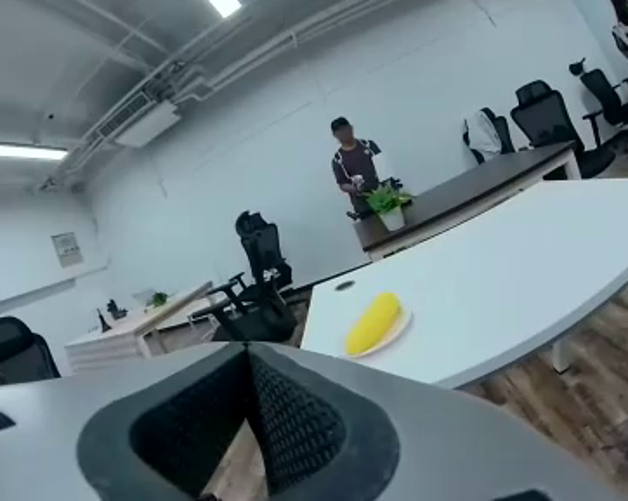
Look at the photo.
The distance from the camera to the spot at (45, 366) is 76.5 centimetres.
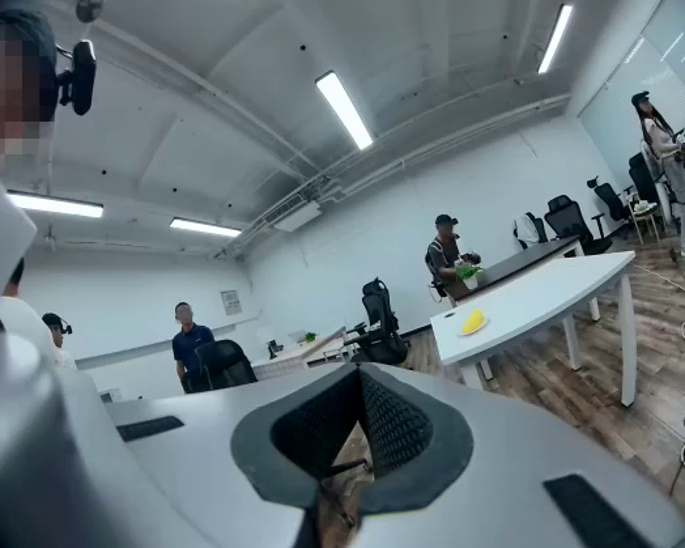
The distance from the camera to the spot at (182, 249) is 337.1 centimetres.
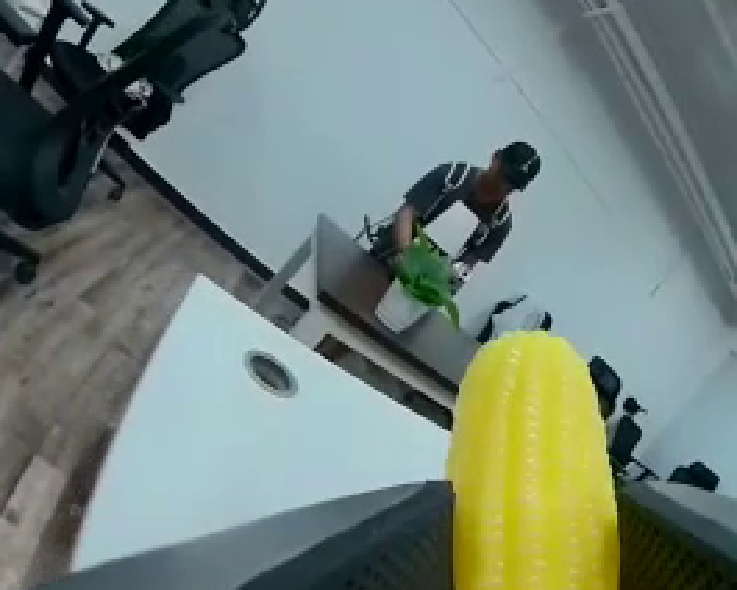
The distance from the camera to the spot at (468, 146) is 280.8 centimetres.
